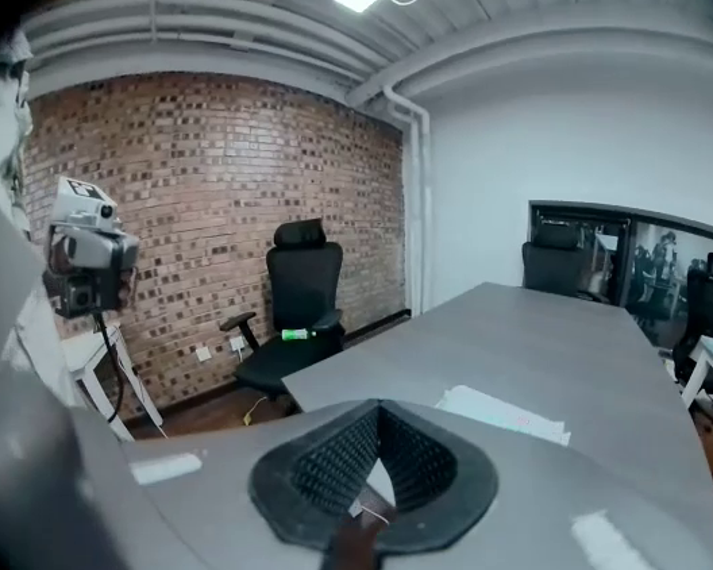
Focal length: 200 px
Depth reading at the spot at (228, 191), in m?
1.23
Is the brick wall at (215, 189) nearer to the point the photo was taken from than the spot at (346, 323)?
Yes
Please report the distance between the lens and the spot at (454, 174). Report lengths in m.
1.72
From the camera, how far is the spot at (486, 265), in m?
1.65
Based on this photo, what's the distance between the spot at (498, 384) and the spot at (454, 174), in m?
2.01
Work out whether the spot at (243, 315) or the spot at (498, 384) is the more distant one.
spot at (243, 315)
